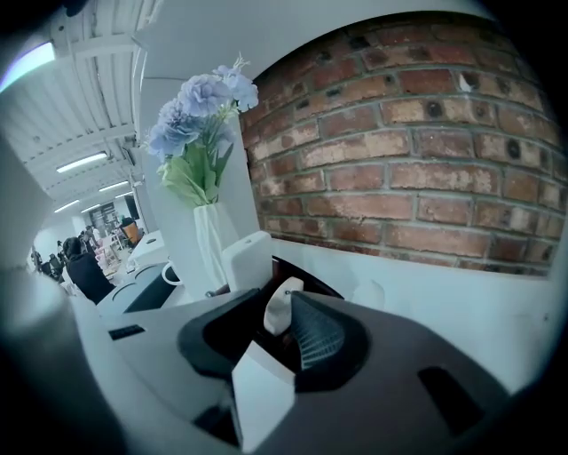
> I need to know: is the white block at (246,259) nearer the camera than the box at (306,274) is?
yes
> Which of these is closer to the viewer: the surface at (342,131) or the surface at (203,115)?
the surface at (203,115)
> Need depth of the surface at (153,244) from the camera. (Unit: mm) A rough figure will do.
911 millimeters
> For this image, determine the depth of the surface at (164,187). (Unit: mm) A rough figure will do.
191 millimeters
> does the surface at (334,123) sit further than 470 millimeters away from the lens
no
> What's the distance to the surface at (354,199) from the camera position (mm)? A rough figure will do.
255 millimeters
